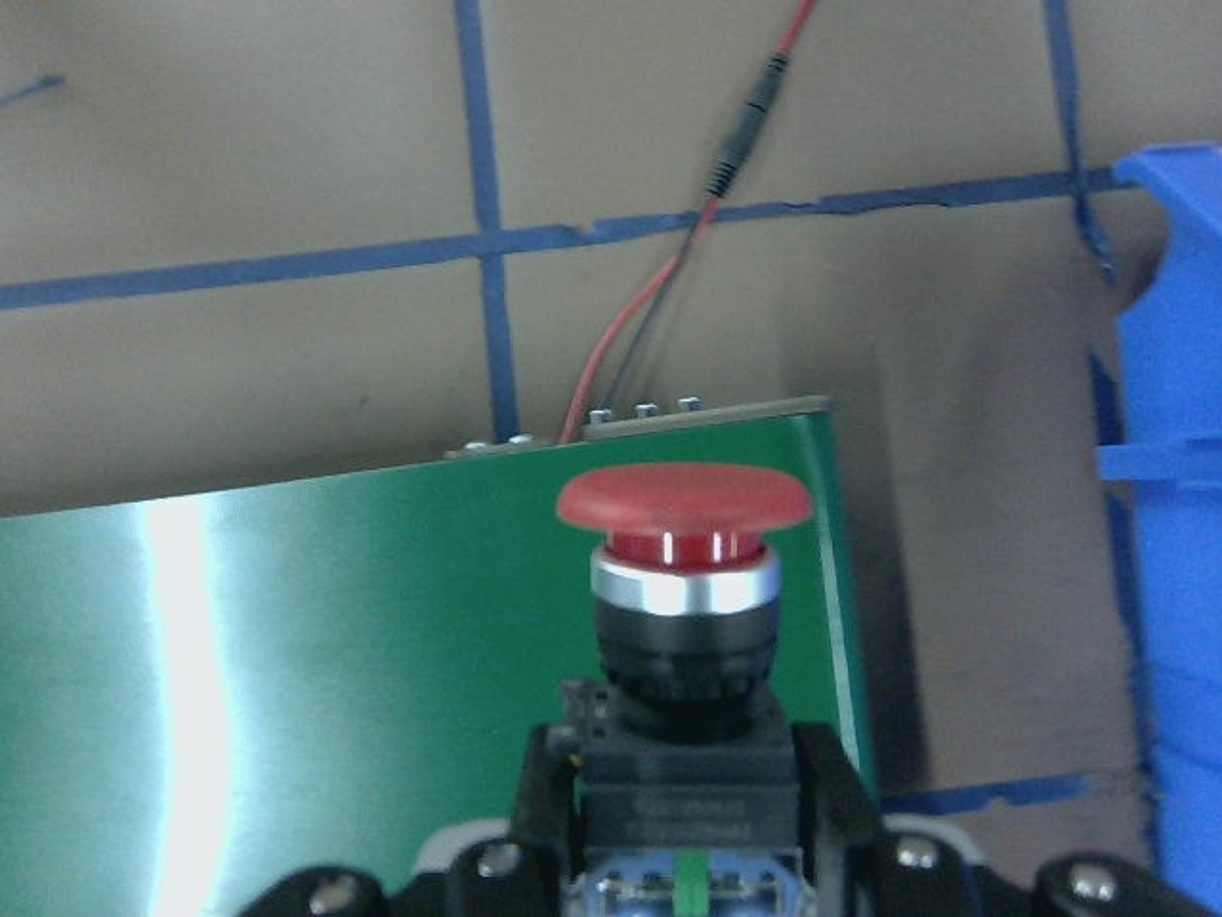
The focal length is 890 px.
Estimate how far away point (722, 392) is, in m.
0.350
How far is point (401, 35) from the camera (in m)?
0.353
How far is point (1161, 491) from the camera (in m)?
0.325
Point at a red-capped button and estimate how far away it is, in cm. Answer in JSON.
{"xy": [673, 514], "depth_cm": 13.9}
